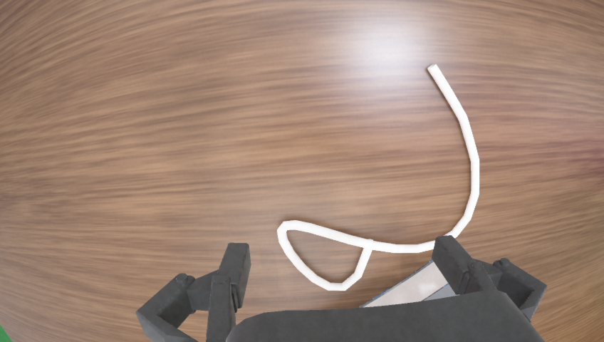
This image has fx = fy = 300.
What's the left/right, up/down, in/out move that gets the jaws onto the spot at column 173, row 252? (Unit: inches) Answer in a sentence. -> The TCP reaches the spot at column 173, row 252 after a tool-frame translation of 4.5 inches to the left, 1.8 inches down and 2.5 inches forward.
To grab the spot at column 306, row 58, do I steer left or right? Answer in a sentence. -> The spot at column 306, row 58 is positioned to the gripper's left.
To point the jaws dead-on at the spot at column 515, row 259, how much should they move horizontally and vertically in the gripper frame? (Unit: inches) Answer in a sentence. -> Depth aside, aligning with the spot at column 515, row 259 needs a move of 6.6 inches to the right and 2.4 inches down.
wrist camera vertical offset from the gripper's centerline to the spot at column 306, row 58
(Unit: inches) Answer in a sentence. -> In the wrist camera image, the vertical offset of the spot at column 306, row 58 from the gripper's pointing line is 3.4 inches up.
